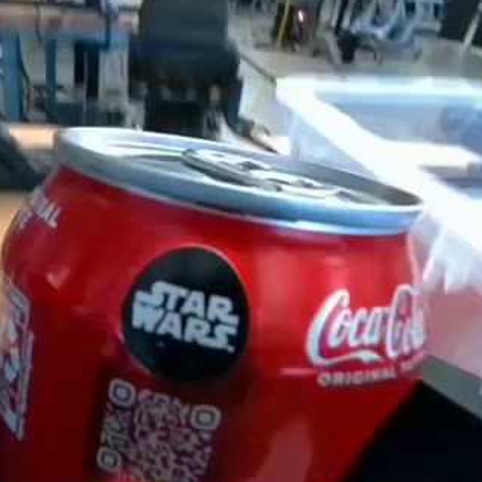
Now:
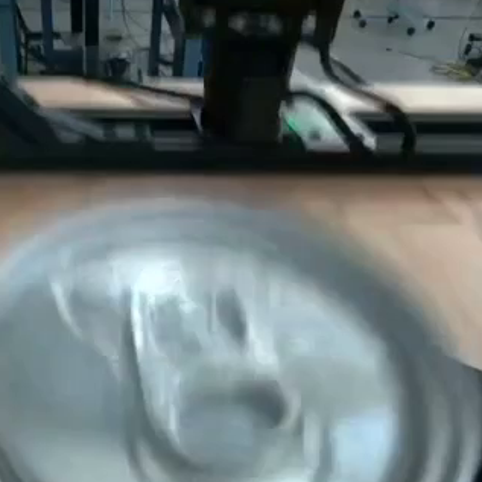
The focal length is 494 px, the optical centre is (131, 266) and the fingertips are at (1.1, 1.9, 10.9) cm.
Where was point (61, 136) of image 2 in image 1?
[34, 168]
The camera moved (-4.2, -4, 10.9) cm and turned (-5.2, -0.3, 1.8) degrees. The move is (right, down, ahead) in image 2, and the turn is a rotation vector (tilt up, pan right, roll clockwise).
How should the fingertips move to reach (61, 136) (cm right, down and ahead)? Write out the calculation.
In image 1: (34, 168)
Lens distortion: small
With the camera's turn undone = (34, 168) rotated by (5.2, 0.3, -1.8) degrees = (31, 124)
Parallax in x = 31 - 61 = -30 px
Pixels from centre = 31 - 131 = -100 px
Depth = (focal length × move right - pixels from centre × move ahead) / parallax = (494 × (-4.2) - (-100) × 10.9) / (-30) = (-2074.8 - (-1090)) / (-30) = -984.8 / (-30) = 32.8 cm
Right of the camera = (x - centre x) × depth / focal length = (61 - 131) × 32.8 / 494 = -4.6 cm
Down from the camera = (y - centre y) × depth / focal length = (136 - 266) × 32.8 / 494 = -8.6 cm
Offset = (right, down, depth) - fingertips = (-4.6, -8.6, 32.8) - (1.1, 1.9, 10.9) = (-5.7, -10.5, 21.9) cm
Between the fingers? no
